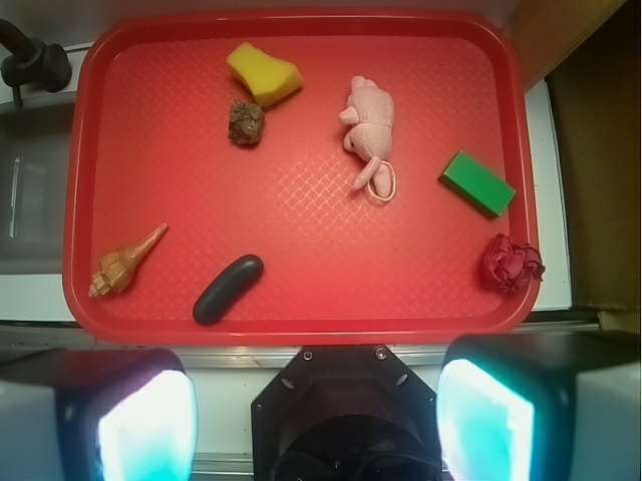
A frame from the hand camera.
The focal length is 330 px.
how far away is the tray at (302, 215) from the surface at (116, 258)
Tell me briefly. It may not be in the frame, in which case answer "None". -> The real-world distance between the surface at (116, 258) and the tray at (302, 215) is approximately 17.1 centimeters.
